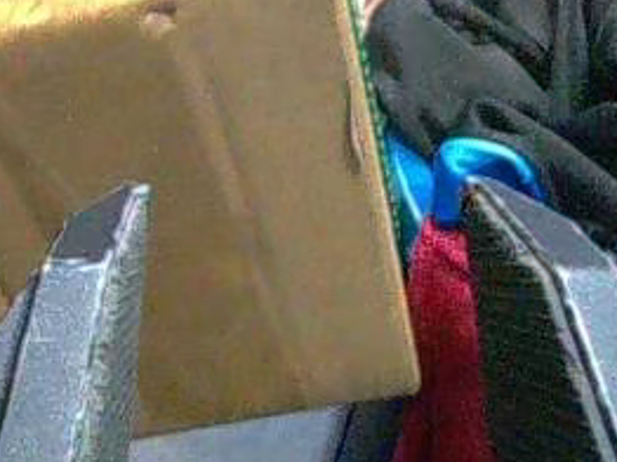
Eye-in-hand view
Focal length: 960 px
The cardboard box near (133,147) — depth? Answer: 21.0 cm
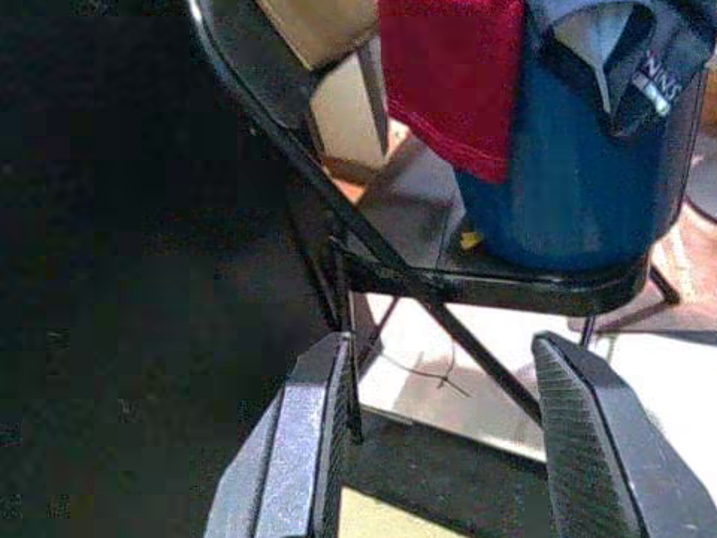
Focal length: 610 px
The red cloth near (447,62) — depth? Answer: 50.2 cm
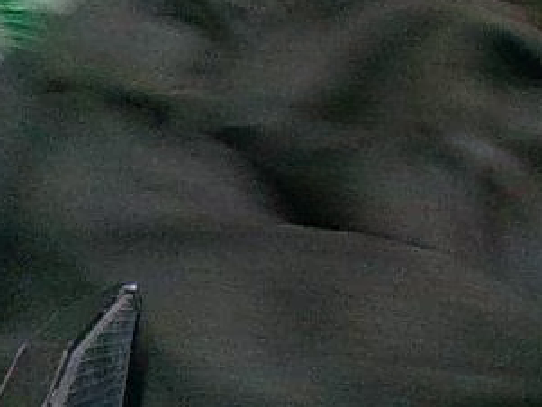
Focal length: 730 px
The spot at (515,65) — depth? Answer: 15.1 cm
